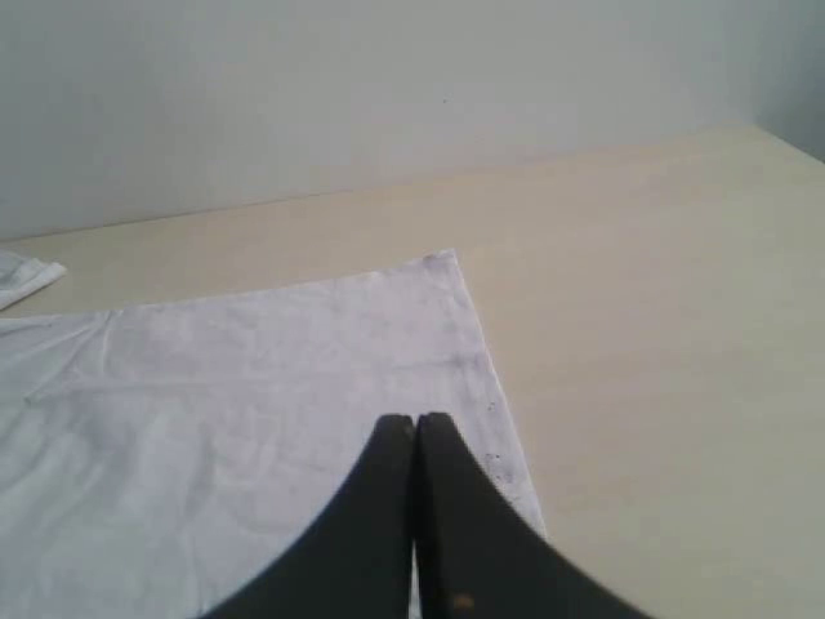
**Question:** Turned upside down, would this picture show the hem near (472, 323) on the gripper's left?
**Answer:** yes

**Question:** Counting everything to the gripper's left as seen by the camera, is the hem near (472, 323) one of the things counted?
**Answer:** no

